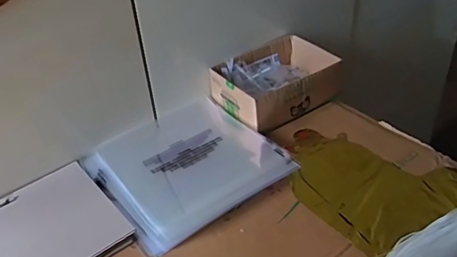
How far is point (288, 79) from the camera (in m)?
0.711
